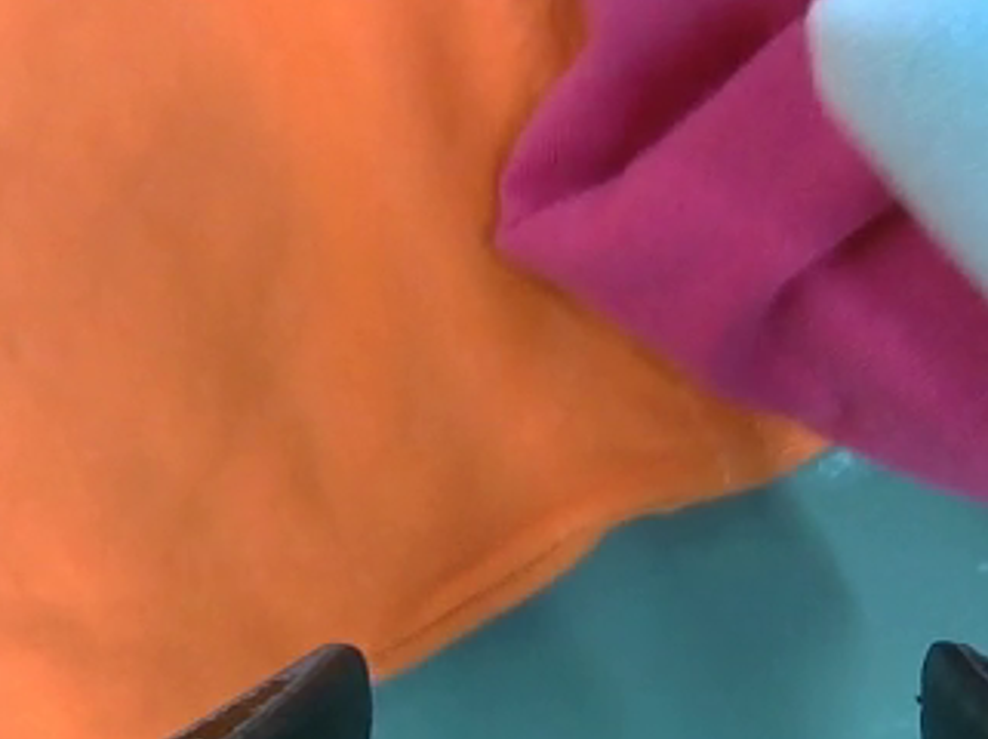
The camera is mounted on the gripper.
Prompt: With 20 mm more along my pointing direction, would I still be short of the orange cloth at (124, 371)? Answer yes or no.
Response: Yes

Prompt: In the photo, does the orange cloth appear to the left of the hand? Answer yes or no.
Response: Yes

